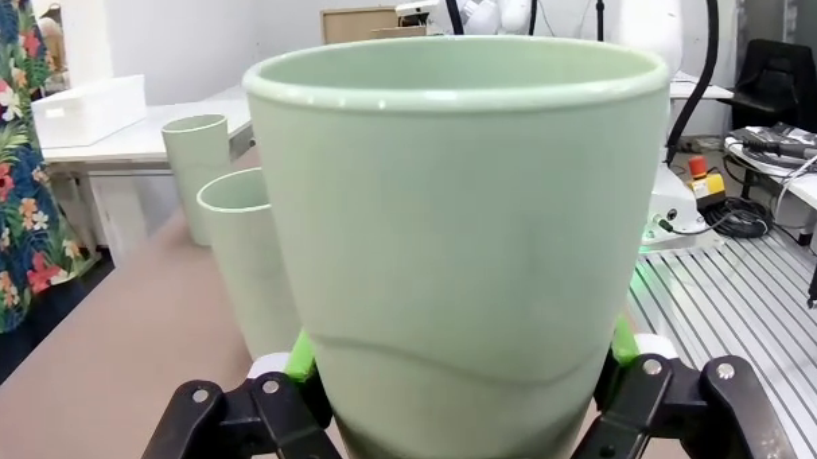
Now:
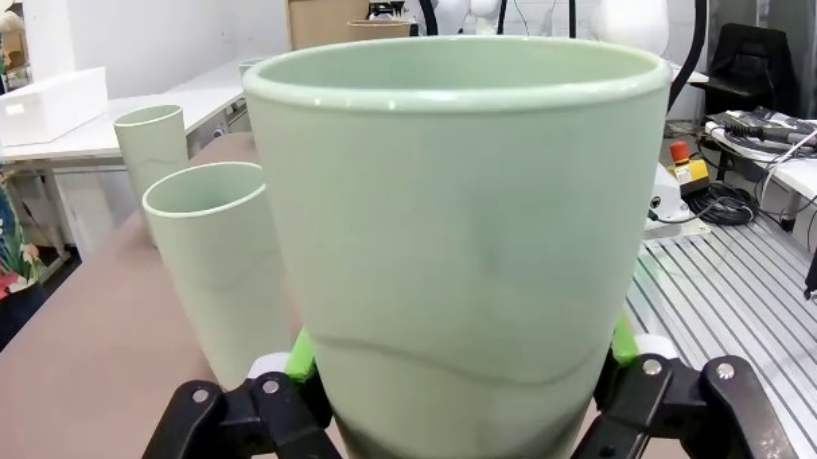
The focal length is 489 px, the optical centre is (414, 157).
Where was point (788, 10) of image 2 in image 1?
[814, 25]
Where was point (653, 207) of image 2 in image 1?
[669, 219]
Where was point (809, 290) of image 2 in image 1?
[812, 299]
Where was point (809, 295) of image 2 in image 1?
[812, 304]
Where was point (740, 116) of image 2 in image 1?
[759, 132]
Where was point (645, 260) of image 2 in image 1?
[659, 269]
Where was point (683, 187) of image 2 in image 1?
[699, 201]
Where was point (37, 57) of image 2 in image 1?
[74, 63]
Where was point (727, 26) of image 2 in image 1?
[754, 41]
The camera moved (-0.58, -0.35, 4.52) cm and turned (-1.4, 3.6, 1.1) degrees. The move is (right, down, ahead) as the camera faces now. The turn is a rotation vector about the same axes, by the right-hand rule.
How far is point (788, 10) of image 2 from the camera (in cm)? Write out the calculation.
In image 1: (814, 25)
Lens distortion: too large to triangulate
Estimated depth ~ 239.2 cm
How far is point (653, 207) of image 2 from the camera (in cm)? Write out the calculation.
In image 1: (669, 219)
Lens distortion: too large to triangulate
Estimated depth ~ 78.7 cm
